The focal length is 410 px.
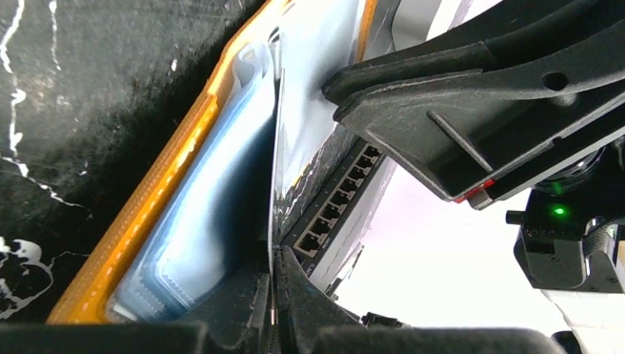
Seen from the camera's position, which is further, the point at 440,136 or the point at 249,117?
the point at 440,136

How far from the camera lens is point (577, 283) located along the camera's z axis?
279 millimetres

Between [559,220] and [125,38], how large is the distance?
27.5cm

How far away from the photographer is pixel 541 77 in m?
0.15

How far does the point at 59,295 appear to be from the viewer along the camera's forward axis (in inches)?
3.12

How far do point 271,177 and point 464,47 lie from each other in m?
0.09

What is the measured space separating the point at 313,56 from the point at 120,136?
0.262 feet

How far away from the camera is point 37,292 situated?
7.3cm

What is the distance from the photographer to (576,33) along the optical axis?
167 millimetres

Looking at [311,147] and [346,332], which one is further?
[311,147]

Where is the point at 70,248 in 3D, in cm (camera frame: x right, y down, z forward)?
(-4.8, 1.4, 7.7)

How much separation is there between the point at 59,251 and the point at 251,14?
0.07 meters

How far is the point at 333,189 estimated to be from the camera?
27.3cm

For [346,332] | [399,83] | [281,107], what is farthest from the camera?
[399,83]

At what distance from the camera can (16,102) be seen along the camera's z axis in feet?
0.18

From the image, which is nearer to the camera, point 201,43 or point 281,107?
point 201,43

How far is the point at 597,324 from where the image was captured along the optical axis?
0.33 m

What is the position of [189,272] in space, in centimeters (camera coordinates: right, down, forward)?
(-2.9, 2.2, 9.3)

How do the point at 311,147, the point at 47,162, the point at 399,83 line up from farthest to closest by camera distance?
the point at 311,147, the point at 399,83, the point at 47,162

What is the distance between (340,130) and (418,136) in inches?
3.50

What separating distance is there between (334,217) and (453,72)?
0.12 m

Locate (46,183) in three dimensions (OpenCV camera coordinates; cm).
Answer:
(-4.5, 0.1, 6.6)

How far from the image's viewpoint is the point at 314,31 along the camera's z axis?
0.435 ft
